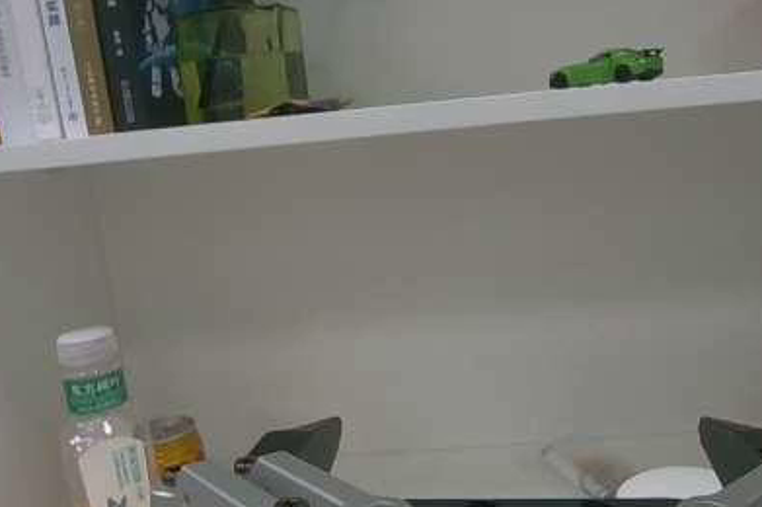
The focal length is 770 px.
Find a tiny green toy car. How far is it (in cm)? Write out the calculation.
Location: (620, 65)
Opposite edges: (555, 73), (663, 60)
Size in the image = √((663 − 555)² + (73 − 60)²) = 109 px
Real size ≈ 7.6 cm
Depth = focal length × real size / size in the image = 770 × 7.6 / 109 = 53.7 cm
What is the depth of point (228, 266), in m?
0.767
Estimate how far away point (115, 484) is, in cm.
56.3
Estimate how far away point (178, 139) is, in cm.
50.2
